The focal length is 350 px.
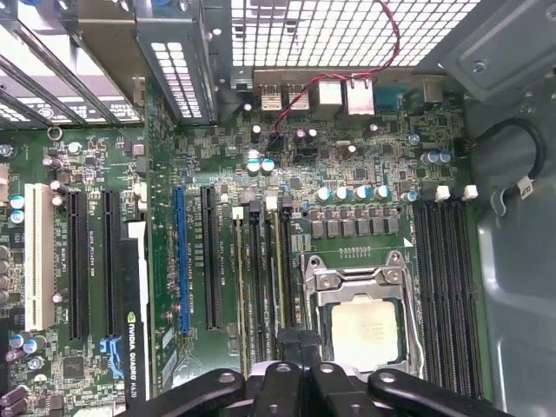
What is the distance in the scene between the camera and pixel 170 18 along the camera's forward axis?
0.121 m

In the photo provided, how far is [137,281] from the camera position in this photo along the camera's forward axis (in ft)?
0.495

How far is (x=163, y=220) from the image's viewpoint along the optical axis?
0.176 metres

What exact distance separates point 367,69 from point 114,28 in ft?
0.470

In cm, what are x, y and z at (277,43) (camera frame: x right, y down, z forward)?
(0.1, -8.6, 17.3)

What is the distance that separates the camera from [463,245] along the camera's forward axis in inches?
9.35

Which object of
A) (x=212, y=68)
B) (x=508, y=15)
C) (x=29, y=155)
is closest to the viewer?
(x=508, y=15)

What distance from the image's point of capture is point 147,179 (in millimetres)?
152

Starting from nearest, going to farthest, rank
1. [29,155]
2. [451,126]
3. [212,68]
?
[212,68] < [29,155] < [451,126]

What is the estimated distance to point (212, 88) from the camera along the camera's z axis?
0.622 feet

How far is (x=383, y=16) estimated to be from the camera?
15.5 cm

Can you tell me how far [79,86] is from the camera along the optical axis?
169 mm

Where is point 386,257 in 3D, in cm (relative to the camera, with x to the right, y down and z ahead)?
(7.4, 3.0, 23.4)

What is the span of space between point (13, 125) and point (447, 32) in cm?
25.5

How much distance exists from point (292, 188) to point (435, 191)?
94mm

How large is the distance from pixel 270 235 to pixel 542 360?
0.176 metres

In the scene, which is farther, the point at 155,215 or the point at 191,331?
the point at 191,331

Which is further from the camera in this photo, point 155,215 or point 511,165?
point 511,165

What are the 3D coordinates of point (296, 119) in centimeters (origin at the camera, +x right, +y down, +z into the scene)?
(1.4, -6.4, 23.3)

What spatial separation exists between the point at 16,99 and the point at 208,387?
18.0 centimetres

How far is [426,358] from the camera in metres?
0.230

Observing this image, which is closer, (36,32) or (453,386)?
(36,32)

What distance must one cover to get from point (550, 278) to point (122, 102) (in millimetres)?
261
